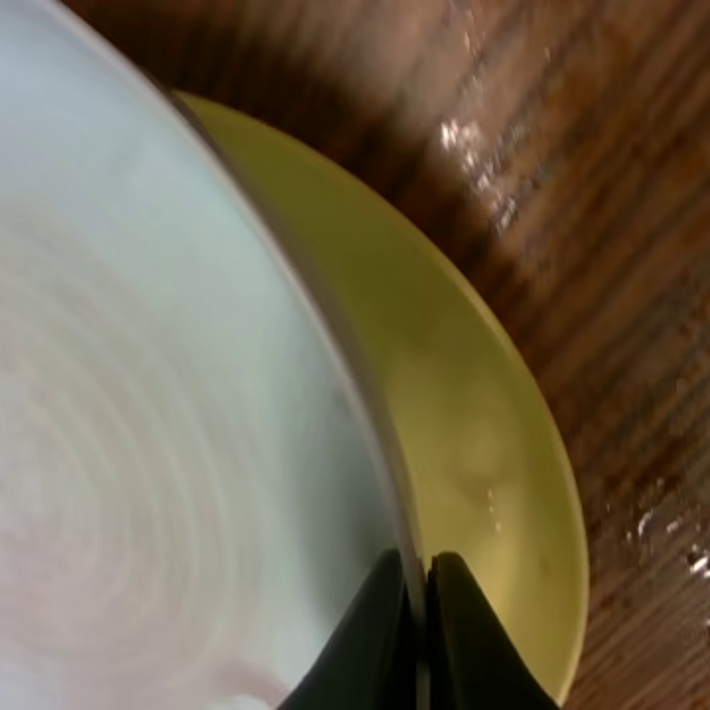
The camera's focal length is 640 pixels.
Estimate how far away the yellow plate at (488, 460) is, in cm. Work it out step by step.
Actual size ≈ 11.8 cm
Edge pixels: (309, 148), (578, 655)
Size in the image = √((578 - 309)² + (655 - 148)²) = 574 px
Depth = focal length × actual size / size in the image = 640 × 11.8 / 574 = 13.2 cm
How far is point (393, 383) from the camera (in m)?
0.12
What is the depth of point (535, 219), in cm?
11.3
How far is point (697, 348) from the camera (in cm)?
11.4
